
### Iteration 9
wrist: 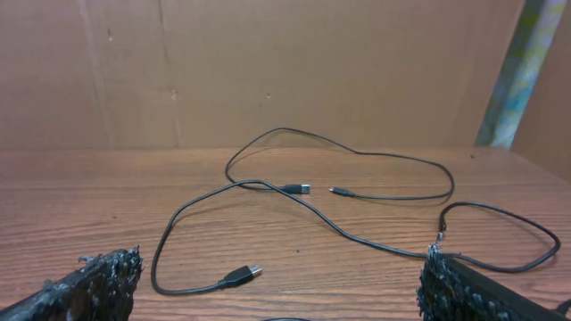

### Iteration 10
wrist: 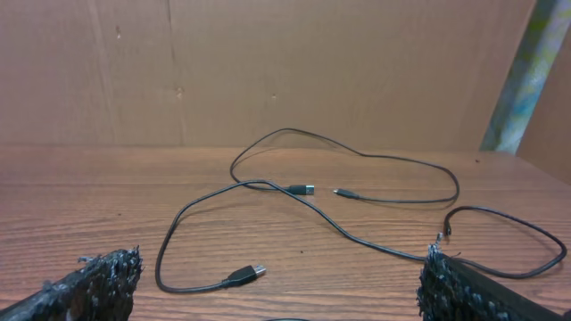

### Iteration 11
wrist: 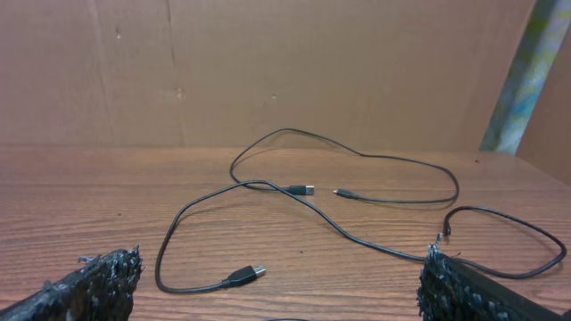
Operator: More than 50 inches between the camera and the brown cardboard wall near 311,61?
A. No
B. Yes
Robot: A
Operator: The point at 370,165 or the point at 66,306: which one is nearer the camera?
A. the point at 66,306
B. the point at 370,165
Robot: A
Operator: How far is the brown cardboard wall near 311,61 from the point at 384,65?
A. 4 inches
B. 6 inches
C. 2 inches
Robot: B
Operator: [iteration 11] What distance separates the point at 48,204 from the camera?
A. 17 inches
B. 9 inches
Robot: A
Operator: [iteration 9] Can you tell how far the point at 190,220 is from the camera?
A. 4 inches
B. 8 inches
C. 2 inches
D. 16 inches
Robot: D
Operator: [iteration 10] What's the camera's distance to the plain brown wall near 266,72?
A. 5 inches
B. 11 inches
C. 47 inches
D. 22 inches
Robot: D
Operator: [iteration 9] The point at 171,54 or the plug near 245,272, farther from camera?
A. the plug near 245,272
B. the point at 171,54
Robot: B
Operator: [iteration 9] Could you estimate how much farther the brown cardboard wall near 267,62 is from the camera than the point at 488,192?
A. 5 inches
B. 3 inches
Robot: B
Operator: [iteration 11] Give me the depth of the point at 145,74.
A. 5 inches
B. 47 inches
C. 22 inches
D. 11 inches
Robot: C
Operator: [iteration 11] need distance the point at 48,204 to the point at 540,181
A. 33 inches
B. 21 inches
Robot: A
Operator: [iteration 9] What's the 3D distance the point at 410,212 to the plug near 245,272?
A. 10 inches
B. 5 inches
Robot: A
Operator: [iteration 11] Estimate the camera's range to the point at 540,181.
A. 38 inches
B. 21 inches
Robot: B
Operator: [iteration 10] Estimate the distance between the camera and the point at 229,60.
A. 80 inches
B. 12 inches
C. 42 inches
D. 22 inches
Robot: D
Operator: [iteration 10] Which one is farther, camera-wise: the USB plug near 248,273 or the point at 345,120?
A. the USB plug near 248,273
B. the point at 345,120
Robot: B
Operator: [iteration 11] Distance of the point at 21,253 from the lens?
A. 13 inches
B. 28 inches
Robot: A
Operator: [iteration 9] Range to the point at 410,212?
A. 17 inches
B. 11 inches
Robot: A
